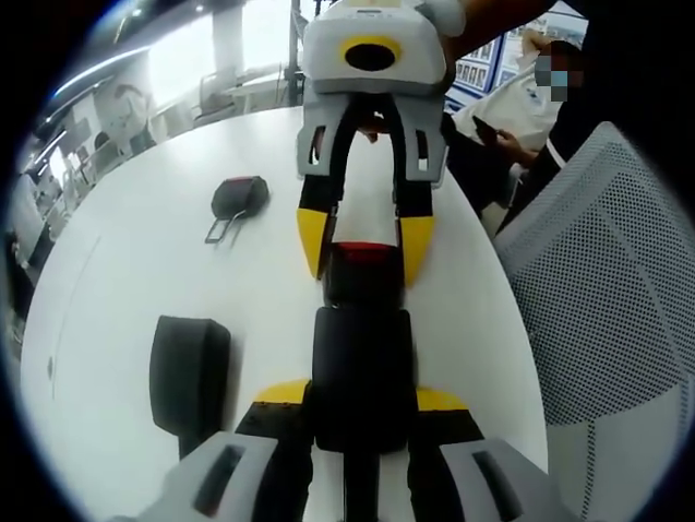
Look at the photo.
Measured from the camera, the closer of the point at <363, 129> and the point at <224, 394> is the point at <224, 394>.
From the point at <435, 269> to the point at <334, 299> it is nine centimetres.
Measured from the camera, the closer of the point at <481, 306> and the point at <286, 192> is the point at <481, 306>.
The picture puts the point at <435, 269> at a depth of seventeen centimetres.
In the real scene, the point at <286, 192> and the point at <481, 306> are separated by twenty-two centimetres, point to point.
